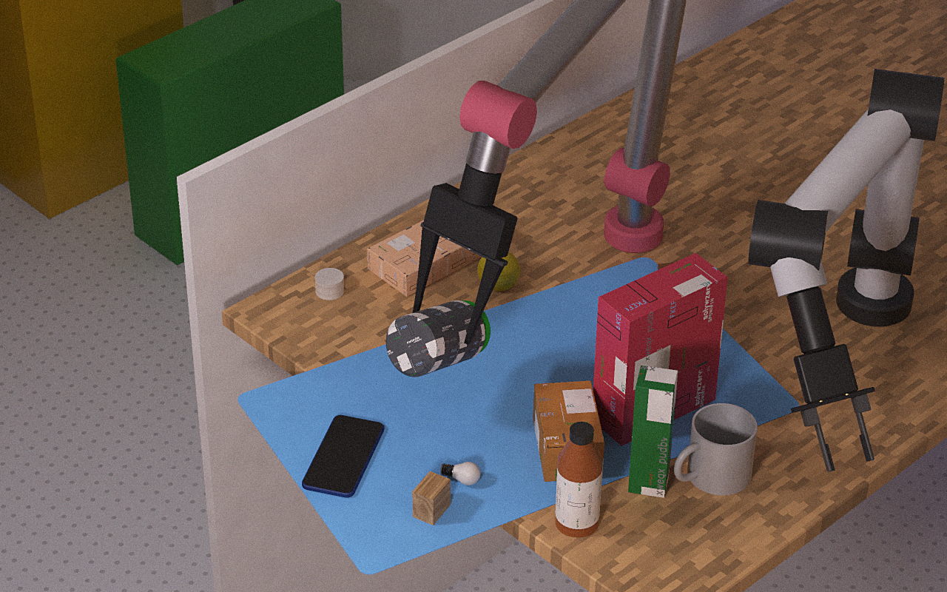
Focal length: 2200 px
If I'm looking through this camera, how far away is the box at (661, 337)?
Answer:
Approx. 2.86 m.
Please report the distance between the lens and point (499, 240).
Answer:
Approx. 2.79 m.
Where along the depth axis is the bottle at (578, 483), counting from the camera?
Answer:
Approx. 2.74 m.
